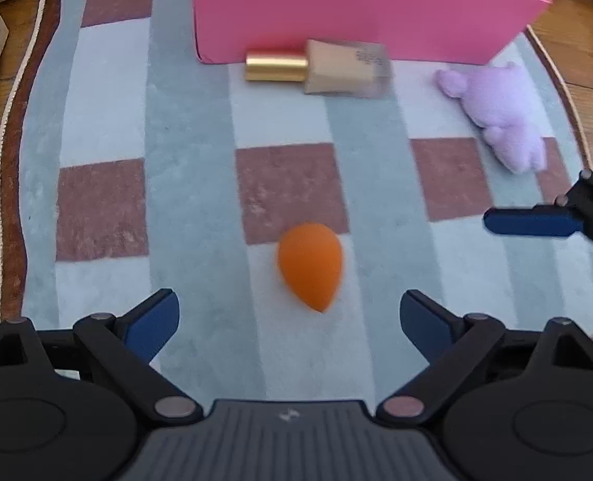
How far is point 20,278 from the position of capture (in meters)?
0.214

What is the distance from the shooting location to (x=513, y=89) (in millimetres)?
280

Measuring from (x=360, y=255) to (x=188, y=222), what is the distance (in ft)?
0.380

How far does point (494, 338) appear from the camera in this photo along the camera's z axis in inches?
3.37

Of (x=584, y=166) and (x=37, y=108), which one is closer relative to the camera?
(x=37, y=108)

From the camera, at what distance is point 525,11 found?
23.6 centimetres

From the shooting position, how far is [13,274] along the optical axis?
214 mm

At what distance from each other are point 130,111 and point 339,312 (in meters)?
0.203

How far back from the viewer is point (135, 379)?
6.8 cm

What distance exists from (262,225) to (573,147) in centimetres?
34.2

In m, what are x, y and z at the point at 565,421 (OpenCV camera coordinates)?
(0.046, 0.032, 0.049)

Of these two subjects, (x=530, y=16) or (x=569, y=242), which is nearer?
(x=530, y=16)

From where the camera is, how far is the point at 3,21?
0.249m

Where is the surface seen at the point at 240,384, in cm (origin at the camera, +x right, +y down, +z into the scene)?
(-3.4, 9.0, 22.9)

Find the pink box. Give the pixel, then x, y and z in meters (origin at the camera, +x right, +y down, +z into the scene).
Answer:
(351, 13), at (0.039, -0.155, 0.234)

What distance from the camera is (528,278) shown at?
0.285m

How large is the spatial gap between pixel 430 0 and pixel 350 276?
20.3 centimetres

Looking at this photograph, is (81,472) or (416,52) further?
(416,52)
